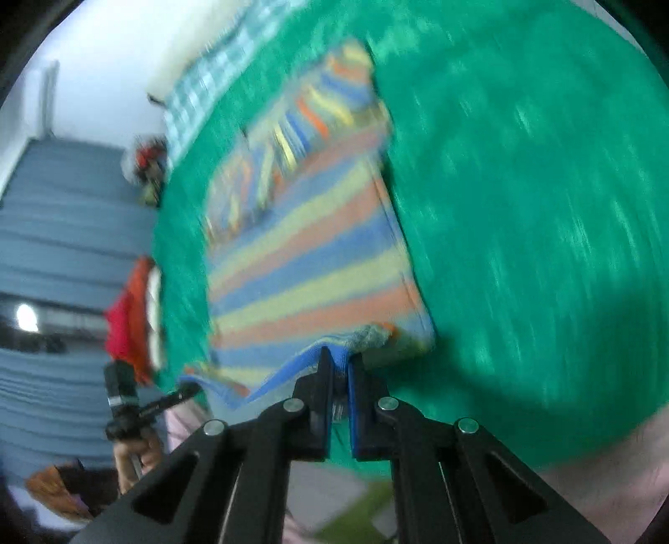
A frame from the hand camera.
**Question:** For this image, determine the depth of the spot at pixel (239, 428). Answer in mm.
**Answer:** 70 mm.

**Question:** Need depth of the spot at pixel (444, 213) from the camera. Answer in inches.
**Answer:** 6.5 in.

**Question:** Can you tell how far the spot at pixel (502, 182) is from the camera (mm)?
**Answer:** 134 mm.

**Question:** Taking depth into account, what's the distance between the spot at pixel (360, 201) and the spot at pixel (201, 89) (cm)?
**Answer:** 160.9 cm.

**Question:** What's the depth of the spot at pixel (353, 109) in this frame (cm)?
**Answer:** 23.2 cm.

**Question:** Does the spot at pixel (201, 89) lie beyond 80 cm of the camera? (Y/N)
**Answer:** Y.

